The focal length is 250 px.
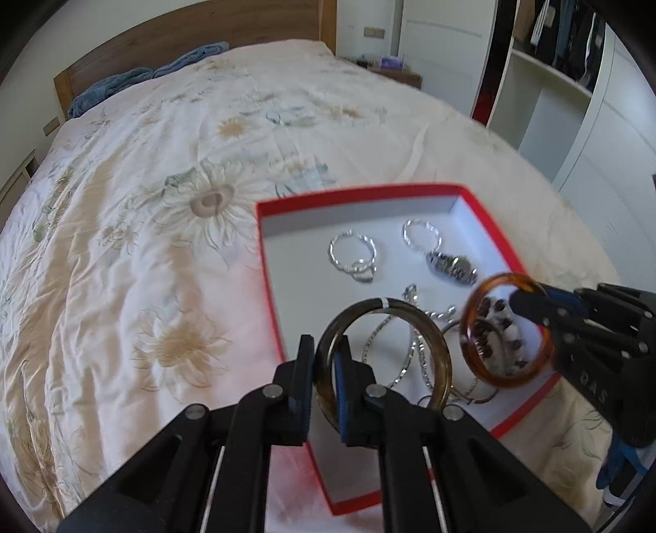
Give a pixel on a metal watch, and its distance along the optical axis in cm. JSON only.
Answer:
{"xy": [451, 264], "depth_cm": 20.1}

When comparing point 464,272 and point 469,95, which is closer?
point 464,272

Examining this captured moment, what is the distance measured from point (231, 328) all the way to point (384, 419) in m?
0.140

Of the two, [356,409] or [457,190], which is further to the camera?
[457,190]

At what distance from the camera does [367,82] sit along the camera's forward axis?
57.5 cm

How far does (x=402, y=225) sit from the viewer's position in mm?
226

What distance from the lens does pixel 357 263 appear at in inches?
7.85

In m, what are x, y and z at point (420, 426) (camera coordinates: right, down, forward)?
(0.028, 0.048, 0.061)

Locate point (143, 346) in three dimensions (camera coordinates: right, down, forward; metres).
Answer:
(-0.150, 0.063, 0.156)

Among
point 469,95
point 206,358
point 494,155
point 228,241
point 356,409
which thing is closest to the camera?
point 356,409

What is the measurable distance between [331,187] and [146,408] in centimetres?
25.8

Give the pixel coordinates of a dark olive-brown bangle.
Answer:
[434,349]

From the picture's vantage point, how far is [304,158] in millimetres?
282

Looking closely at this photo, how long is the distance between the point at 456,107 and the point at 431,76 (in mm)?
299

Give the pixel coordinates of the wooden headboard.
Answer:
(184, 36)

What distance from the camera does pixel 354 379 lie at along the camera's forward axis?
82mm

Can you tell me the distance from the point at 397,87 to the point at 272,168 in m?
0.554

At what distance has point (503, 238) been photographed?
0.189 m

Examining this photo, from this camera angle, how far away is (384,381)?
0.151m

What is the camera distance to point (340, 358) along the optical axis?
0.101 m
